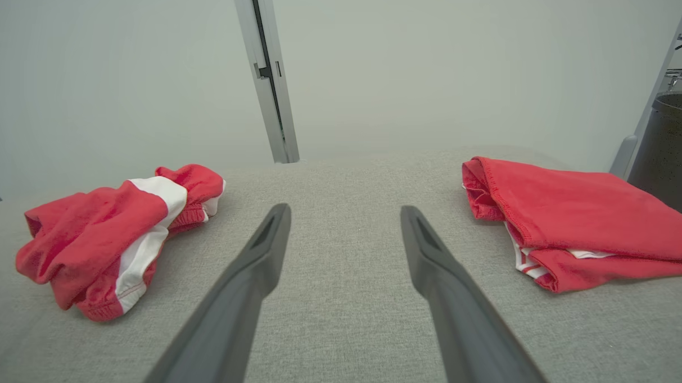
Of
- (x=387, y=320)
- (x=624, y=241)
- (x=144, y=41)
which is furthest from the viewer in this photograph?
(x=144, y=41)

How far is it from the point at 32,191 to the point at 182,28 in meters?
0.762

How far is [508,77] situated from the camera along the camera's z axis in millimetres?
676

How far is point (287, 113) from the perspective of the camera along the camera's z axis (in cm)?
72.1

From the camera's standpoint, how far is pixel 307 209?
334mm

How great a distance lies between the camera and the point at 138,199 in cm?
25.9

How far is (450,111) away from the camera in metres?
0.718

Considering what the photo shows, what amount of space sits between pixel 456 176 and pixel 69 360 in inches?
17.22

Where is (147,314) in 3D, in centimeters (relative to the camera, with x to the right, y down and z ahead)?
(-16.4, 10.4, 22.7)

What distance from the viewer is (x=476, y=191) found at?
0.309 metres

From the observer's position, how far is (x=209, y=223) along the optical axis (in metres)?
0.323

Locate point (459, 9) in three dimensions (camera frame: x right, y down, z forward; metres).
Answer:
(0.261, -0.401, 0.603)

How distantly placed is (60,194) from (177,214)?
1.194 ft

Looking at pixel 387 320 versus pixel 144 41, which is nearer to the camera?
pixel 387 320

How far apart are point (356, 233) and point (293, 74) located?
1.706 ft

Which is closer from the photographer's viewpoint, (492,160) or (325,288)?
(325,288)

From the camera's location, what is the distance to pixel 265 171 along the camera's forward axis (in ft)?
1.457

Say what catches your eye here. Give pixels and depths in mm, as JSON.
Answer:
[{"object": "folded red garment", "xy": [571, 218], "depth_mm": 257}]
